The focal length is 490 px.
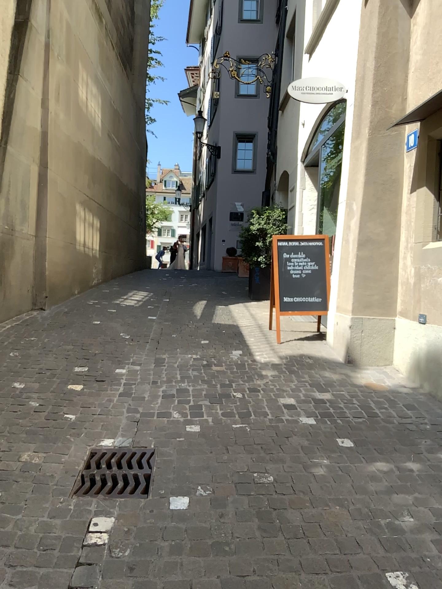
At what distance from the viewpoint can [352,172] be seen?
478 centimetres

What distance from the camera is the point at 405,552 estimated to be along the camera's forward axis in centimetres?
200

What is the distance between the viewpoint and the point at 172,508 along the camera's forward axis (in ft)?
7.48

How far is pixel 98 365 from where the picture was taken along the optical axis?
4277 mm

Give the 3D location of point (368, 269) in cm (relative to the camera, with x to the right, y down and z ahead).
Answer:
(135, -22, 455)

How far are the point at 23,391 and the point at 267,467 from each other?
1.91 m

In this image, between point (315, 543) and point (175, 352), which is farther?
point (175, 352)

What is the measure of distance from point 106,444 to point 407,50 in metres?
4.16

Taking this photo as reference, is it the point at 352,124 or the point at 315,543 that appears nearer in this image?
the point at 315,543

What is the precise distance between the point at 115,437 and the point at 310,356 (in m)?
2.37

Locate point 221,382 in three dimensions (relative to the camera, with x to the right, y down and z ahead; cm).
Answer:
(-1, 73, 403)

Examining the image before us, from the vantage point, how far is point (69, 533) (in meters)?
2.06

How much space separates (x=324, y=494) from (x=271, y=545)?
1.56 ft

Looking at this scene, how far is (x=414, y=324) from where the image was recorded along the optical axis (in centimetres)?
432

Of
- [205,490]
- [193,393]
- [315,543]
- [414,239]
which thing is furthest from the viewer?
[414,239]

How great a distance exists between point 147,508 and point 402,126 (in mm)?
3781

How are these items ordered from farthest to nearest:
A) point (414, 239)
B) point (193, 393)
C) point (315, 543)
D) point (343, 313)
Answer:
point (343, 313) → point (414, 239) → point (193, 393) → point (315, 543)

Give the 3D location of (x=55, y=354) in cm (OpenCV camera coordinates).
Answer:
(-152, 56, 448)

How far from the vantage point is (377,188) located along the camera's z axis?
450 centimetres

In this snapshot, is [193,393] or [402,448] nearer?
[402,448]

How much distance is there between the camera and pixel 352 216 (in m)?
4.71

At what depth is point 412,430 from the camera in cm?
317

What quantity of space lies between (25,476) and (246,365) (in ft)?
7.74
